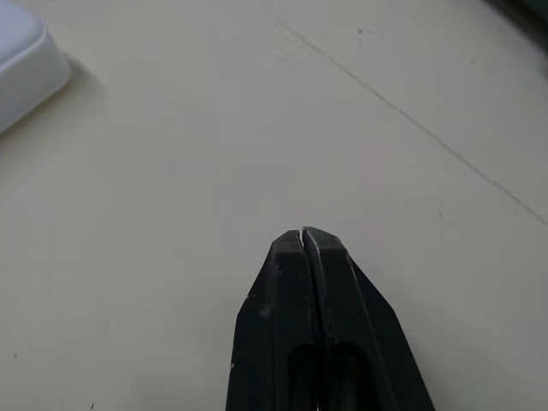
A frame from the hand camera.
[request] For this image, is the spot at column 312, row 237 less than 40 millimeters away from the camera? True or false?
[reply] false
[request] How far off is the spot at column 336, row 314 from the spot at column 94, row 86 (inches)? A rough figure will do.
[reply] 7 inches
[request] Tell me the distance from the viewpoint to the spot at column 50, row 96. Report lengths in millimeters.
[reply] 173 millimeters
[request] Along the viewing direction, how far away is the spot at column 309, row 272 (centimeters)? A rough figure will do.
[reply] 7 centimeters
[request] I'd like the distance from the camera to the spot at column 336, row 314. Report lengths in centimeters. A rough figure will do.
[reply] 6 centimeters
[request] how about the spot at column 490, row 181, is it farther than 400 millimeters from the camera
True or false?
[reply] false
